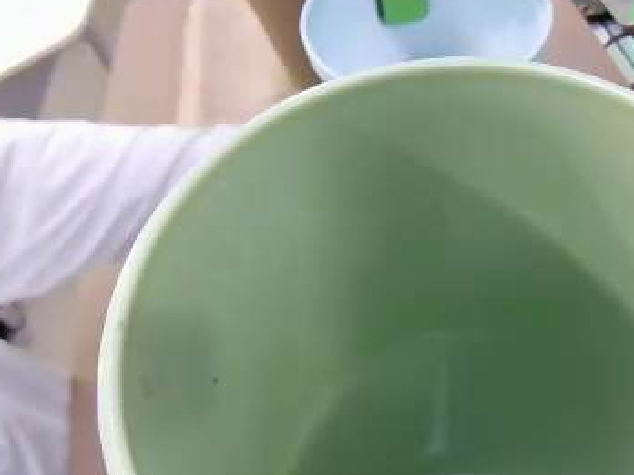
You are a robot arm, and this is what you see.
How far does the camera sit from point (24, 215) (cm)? 46.8
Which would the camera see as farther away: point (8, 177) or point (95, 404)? point (95, 404)
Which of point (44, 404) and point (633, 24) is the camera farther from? point (633, 24)
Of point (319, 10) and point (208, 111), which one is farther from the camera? point (208, 111)
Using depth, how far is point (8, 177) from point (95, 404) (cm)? 22.2
